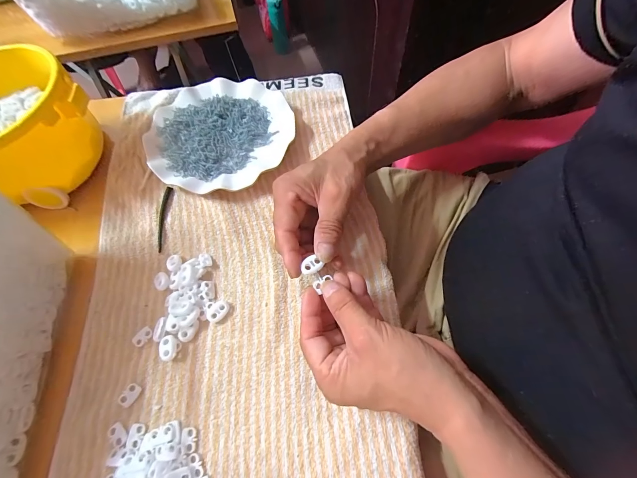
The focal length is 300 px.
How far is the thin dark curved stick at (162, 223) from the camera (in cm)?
34.4
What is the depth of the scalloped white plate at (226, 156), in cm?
38.8
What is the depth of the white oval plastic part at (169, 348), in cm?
27.5
